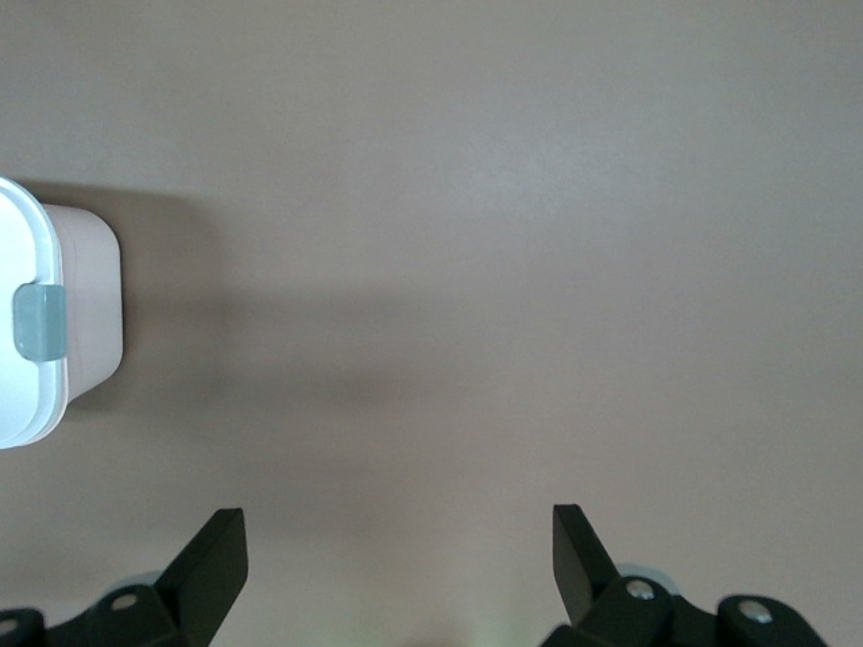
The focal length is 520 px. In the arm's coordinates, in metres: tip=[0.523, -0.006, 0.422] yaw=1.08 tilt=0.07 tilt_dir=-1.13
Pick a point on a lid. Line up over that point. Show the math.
Lid: pixel (34, 390)
Going straight down, the gripper lands at: (437, 312)
Offset right in the image ≈ -0.344 m
Offset up in the image ≈ -0.041 m
Image right, in the arm's axes = (cos(yaw), sin(yaw)) = (cos(1.08), sin(1.08)) = (0.471, 0.882)
Image up, in the arm's axes = (-sin(yaw), cos(yaw)) = (-0.882, 0.471)
Move = offset right · image right + offset up · image up = -0.344 · (0.471, 0.882) + (-0.041) · (-0.882, 0.471) = (-0.126, -0.323) m
Target = tip + move = (0.523, -0.006) + (-0.126, -0.323) = (0.397, -0.329) m
Distance to move = √((-0.126)² + (-0.323)²) = 0.347 m
Lined up to begin with (within 0.02 m)? 0.347 ≥ 0.02, so no
